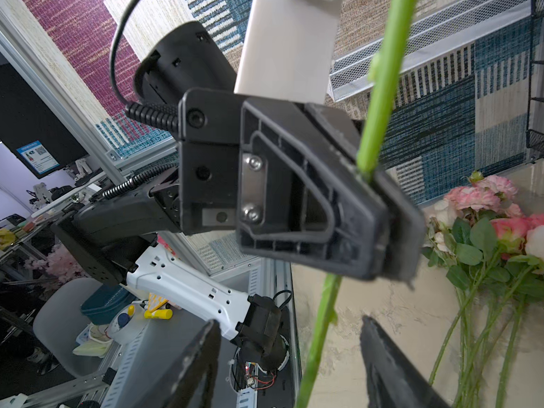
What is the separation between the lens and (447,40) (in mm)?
418

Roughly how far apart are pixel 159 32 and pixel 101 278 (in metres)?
0.436

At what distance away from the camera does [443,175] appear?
637 mm

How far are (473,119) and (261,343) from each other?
2.278 feet

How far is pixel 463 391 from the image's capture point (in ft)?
1.055

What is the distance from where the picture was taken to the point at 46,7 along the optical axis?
0.469 m

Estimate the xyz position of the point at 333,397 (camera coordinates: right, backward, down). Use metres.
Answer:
(0.105, -0.399, 0.307)

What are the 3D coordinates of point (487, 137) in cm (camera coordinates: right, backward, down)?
(57.6, -58.2, -16.5)

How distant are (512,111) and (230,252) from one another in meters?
0.859

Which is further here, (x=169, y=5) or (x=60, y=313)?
(x=60, y=313)

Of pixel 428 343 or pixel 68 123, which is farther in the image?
pixel 68 123

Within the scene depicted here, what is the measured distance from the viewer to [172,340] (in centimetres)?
66.8

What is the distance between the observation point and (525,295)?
1.157 feet

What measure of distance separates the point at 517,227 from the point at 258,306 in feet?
1.561

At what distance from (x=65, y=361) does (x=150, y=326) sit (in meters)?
0.438

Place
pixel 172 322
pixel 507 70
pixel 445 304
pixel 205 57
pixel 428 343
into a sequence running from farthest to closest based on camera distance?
pixel 172 322, pixel 507 70, pixel 445 304, pixel 428 343, pixel 205 57

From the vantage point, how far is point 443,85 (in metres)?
0.525

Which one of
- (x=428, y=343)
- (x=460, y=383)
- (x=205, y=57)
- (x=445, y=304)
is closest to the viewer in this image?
(x=205, y=57)

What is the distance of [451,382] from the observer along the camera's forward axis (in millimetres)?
339

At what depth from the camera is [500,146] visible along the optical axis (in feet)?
1.944

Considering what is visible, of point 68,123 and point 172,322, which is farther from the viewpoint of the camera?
point 172,322

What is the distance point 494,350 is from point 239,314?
403 mm

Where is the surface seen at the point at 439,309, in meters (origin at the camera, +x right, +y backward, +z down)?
(0.310, -0.416, 0.182)
